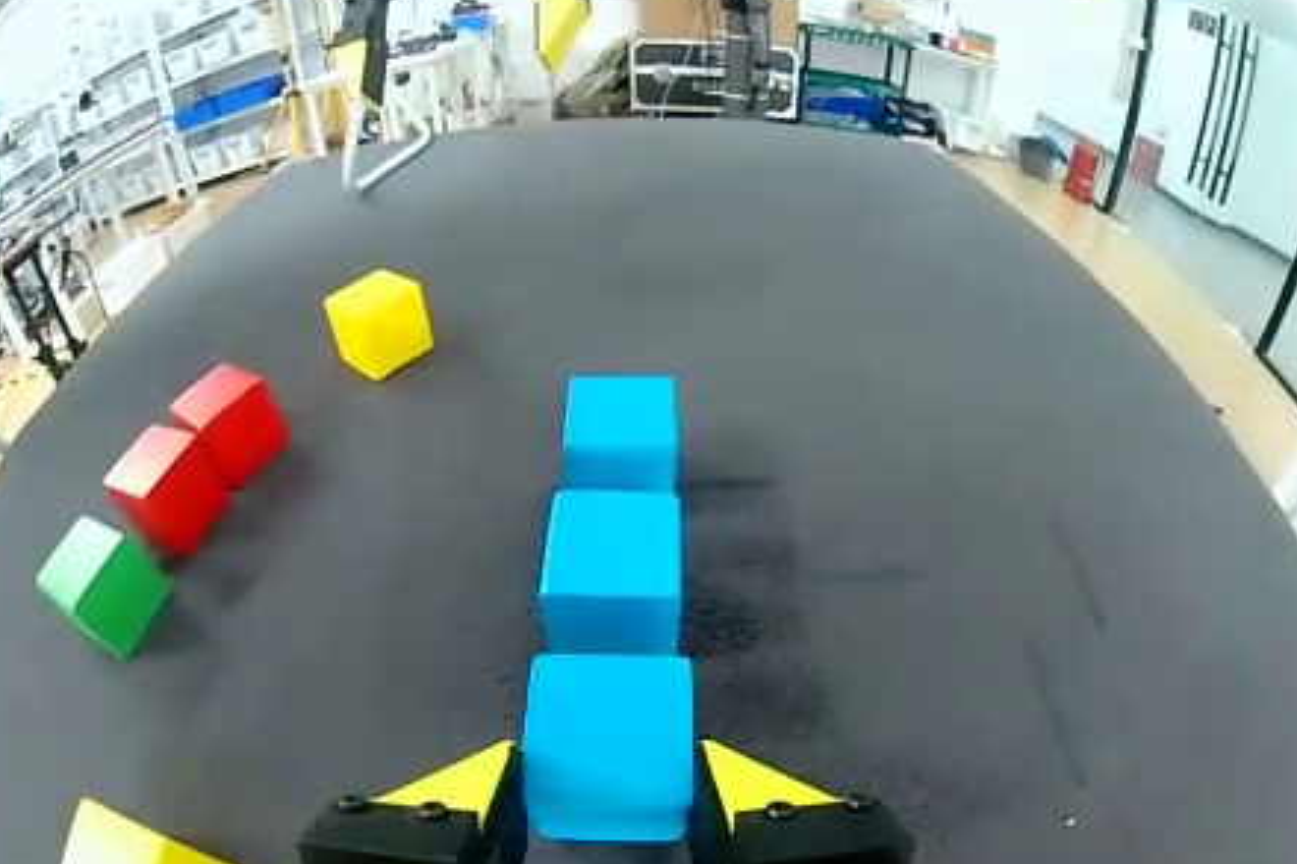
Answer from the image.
What's the minimum gripper opening that fits around the small matte blue cube near (x=605, y=720)? Report lengths in mm. Tell me briefly.
Looks like 30 mm.
What distance is there between the small matte blue cube near (x=605, y=720) and the green cube near (x=101, y=576)? Report lengths in mm. Tell me briefly.
Somewhere around 154 mm.
